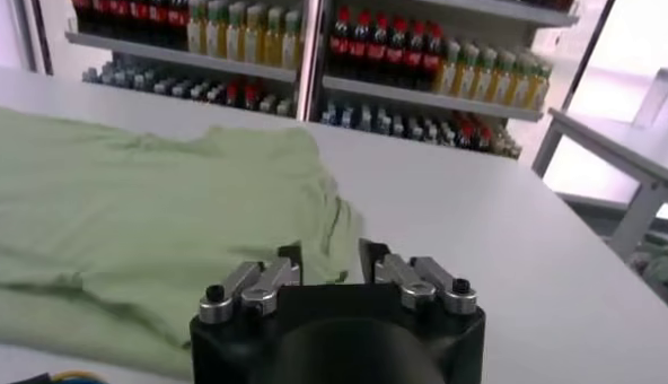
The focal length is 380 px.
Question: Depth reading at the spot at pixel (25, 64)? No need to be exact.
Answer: 2.2m

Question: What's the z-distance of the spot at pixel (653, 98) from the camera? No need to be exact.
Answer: 1.2m

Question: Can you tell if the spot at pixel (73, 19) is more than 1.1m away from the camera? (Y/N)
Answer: Y

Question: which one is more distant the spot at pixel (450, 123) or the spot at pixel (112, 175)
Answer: the spot at pixel (450, 123)

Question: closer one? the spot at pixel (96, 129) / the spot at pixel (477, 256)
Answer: the spot at pixel (477, 256)

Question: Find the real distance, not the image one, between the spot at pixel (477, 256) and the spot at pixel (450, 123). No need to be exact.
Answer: 1.4m

